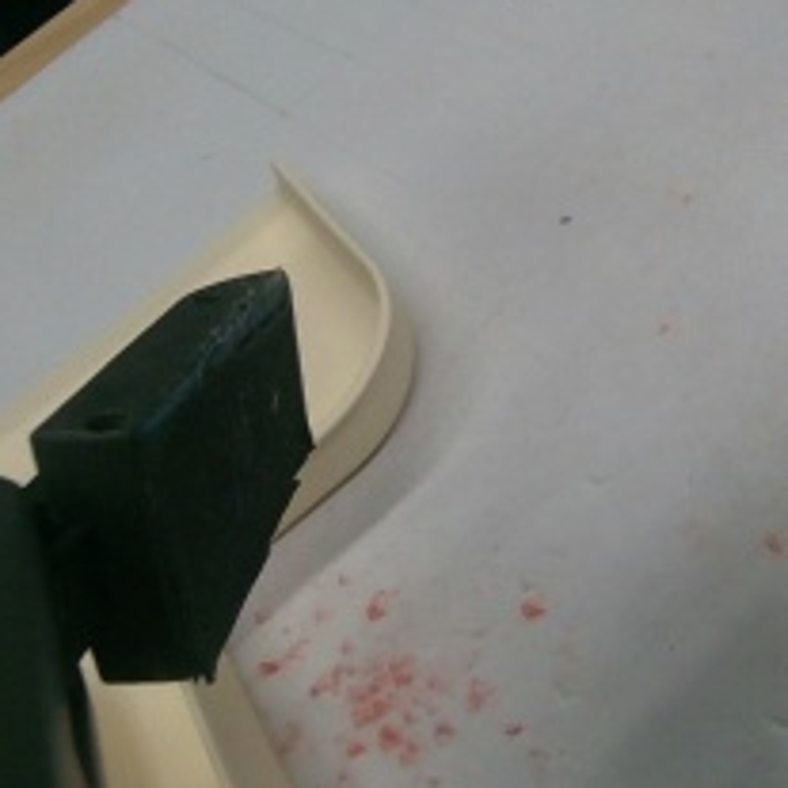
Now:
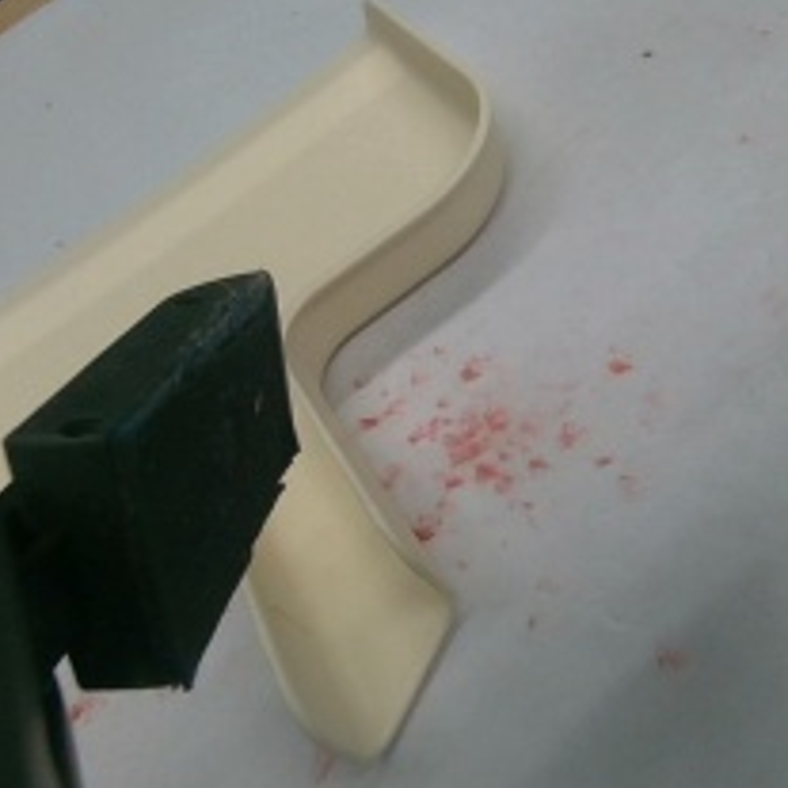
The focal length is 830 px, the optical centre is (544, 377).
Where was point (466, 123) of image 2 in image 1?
[370, 299]
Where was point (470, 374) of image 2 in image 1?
[375, 613]
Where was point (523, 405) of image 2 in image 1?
[430, 654]
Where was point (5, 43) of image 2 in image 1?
out of view
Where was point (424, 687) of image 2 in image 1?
out of view
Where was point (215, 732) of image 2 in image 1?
out of view
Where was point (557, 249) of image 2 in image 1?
[469, 458]
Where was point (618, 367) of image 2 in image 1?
[530, 610]
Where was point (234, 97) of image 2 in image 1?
[143, 253]
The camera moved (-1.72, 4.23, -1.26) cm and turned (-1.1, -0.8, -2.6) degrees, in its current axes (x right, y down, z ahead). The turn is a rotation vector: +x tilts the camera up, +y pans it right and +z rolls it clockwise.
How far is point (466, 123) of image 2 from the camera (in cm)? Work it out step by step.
Same point in image 1: (370, 299)
Lens distortion: small
Without the rotation = (370, 299) rotated by (1.1, 0.8, 2.6) degrees = (386, 276)
Disparity in y = 276 − 123 = 153 px
Pixels from centre = 276 − 377 = -101 px
Depth = (focal length × move down − pixels from centre × move ahead) / disparity = (830 × 4.23 − (-101) × (-1.26)) / 153 = (3510.9 − 127.26) / 153 = 3383.64 / 153 = 22.1 cm
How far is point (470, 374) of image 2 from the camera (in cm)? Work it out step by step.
Same point in image 1: (375, 613)
Lens distortion: small
Without the rotation = (375, 613) rotated by (1.1, 0.8, 2.6) degrees = (378, 588)
Disparity in y = 588 − 374 = 214 px
Pixels from centre = 588 − 377 = 211 px
Depth = (focal length × move down − pixels from centre × move ahead) / disparity = (830 × 4.23 − 211 × (-1.26)) / 214 = (3510.9 − (-265.86)) / 214 = 3776.76 / 214 = 17.6 cm
